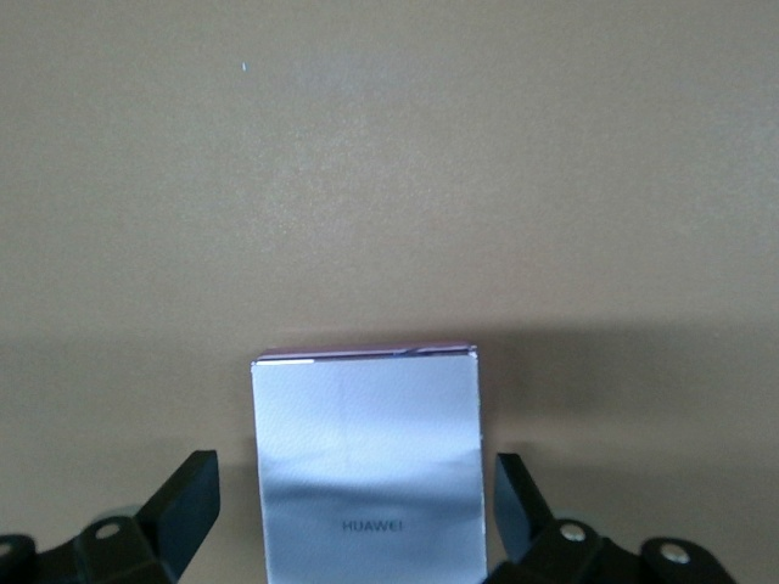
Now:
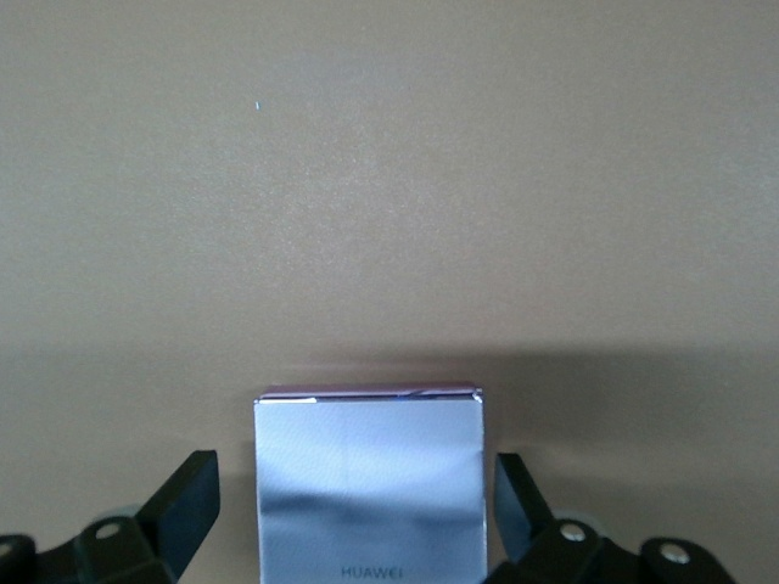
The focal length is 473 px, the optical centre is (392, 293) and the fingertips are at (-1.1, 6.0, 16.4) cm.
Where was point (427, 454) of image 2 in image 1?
[425, 422]
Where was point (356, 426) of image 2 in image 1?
[353, 389]
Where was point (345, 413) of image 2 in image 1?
[341, 373]
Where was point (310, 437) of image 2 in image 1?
[308, 403]
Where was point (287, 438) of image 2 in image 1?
[285, 405]
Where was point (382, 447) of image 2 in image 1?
[381, 413]
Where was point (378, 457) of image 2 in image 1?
[376, 427]
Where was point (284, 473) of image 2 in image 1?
[284, 447]
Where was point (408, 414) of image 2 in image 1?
[404, 374]
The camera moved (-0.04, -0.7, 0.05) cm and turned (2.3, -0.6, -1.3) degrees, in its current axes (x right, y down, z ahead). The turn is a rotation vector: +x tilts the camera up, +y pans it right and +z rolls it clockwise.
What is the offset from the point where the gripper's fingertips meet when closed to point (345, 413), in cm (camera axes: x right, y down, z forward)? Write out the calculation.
In image 1: (341, 373)
Lens distortion: small
With the camera's turn undone = (341, 373) rotated by (-2.3, 0.6, 1.3) degrees = (344, 391)
Shift in y = 391 − 413 = -22 px
Pixels from centre = 391 − 293 = 98 px
Depth = (focal length × move down − pixels from centre × move ahead) / shift = (473 × (-0.7) − 98 × 0.05) / (-22) = (-331.1 − 4.9) / (-22) = -336 / (-22) = 15.3 cm
Right of the camera = (x − centre x) × depth / focal length = (345 − 392) × 15.3 / 473 = -1.5 cm
Down from the camera = (y − centre y) × depth / focal length = (413 − 293) × 15.3 / 473 = 3.9 cm
Offset = (right, down, depth) − fingertips = (-1.5, 3.9, 15.3) − (-1.1, 6.0, 16.4) = (-0.4, -2.1, -1.1) cm
Between the fingers? no
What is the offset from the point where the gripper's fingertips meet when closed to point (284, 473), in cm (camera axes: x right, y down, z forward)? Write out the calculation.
In image 1: (284, 447)
Lens distortion: small
With the camera's turn undone = (284, 447) rotated by (-2.3, 0.6, 1.3) degrees = (284, 465)
Shift in y = 465 − 473 = -8 px, too small to triangulate
Depth ≈ 15.1 cm
Right of the camera = (x − centre x) × depth / focal length = (284 − 392) × 15.1 / 473 = -3.4 cm
Down from the camera = (y − centre y) × depth / focal length = (473 − 293) × 15.1 / 473 = 5.7 cm
Offset = (right, down, depth) − fingertips = (-3.4, 5.7, 15.1) − (-1.1, 6.0, 16.4) = (-2.3, -0.3, -1.3) cm
Between the fingers? maybe
